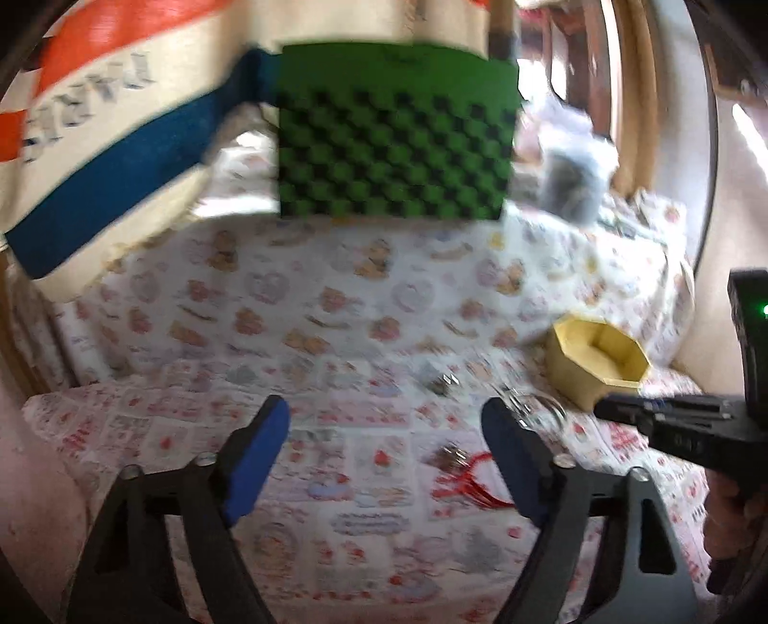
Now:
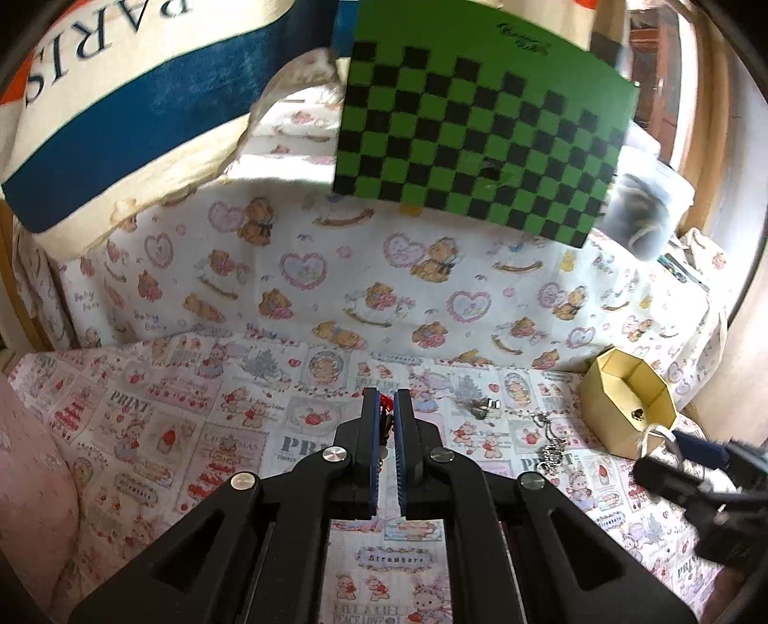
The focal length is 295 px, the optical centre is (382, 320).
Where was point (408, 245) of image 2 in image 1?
[347, 251]
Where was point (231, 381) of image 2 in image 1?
[216, 392]
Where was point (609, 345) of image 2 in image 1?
[565, 313]
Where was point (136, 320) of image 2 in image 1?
[130, 354]
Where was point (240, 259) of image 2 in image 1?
[213, 286]
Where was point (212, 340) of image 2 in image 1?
[198, 361]
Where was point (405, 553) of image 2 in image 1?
[379, 518]
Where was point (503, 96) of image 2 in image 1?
[397, 111]
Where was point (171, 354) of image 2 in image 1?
[164, 378]
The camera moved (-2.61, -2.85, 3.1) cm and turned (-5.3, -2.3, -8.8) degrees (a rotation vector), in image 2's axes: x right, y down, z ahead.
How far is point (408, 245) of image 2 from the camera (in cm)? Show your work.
In image 1: (347, 251)
Lens distortion: small
With the camera's turn undone = (347, 251) rotated by (5.3, 2.3, 8.8) degrees = (371, 218)
Parallax in x = 371 − 408 = -37 px
Pixels from centre = 371 − 382 = -11 px
Depth = (focal length × move right − pixels from centre × move ahead) ÷ parallax = (295 × (-2.61) − (-11) × 3.1) ÷ (-37) = (-769.95 − (-34.1)) ÷ (-37) = -735.85 ÷ (-37) = 19.9 cm
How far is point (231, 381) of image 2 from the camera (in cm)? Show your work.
In image 1: (216, 392)
Lens distortion: too large to triangulate
Depth by eye ≈ 20.7 cm
